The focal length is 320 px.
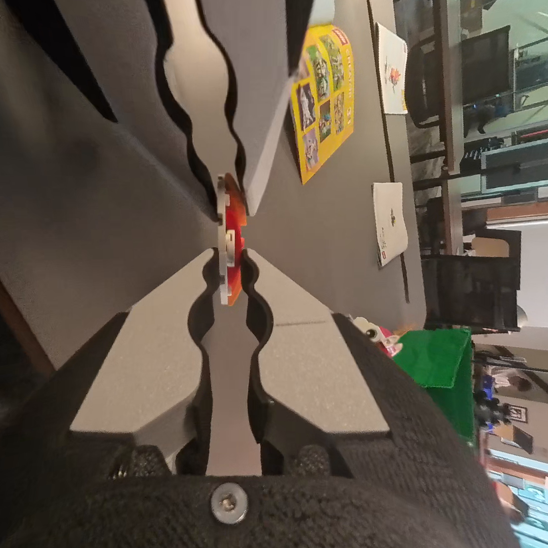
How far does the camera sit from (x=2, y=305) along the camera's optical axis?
0.376 feet

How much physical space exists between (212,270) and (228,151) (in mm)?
136

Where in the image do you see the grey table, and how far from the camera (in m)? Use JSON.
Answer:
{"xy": [15, 104], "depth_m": 0.115}

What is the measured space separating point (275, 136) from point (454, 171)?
2.399 m

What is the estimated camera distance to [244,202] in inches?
5.85

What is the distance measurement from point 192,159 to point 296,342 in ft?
0.289

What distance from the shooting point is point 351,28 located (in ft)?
1.444

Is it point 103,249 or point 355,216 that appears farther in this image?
point 355,216

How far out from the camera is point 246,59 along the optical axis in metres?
0.106

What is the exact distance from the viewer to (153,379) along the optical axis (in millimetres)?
71

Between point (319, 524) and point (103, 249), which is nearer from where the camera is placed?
point (319, 524)

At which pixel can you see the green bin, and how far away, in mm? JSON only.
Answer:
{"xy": [438, 361], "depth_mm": 463}

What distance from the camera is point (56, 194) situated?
127 mm

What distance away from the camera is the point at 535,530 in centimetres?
528.0

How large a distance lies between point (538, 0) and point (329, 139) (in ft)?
21.632

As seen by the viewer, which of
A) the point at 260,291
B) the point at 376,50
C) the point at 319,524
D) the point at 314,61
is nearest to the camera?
the point at 319,524

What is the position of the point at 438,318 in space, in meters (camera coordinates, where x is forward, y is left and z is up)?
(2.256, -1.037, -0.297)

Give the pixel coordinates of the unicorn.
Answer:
(373, 334)

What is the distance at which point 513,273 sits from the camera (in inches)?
74.83

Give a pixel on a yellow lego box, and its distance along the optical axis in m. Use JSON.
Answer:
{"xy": [324, 104], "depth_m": 0.335}

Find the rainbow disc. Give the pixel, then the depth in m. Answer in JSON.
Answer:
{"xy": [231, 241], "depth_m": 0.131}

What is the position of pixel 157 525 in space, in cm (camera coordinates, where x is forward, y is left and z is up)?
(4.5, 1.8, -3.7)
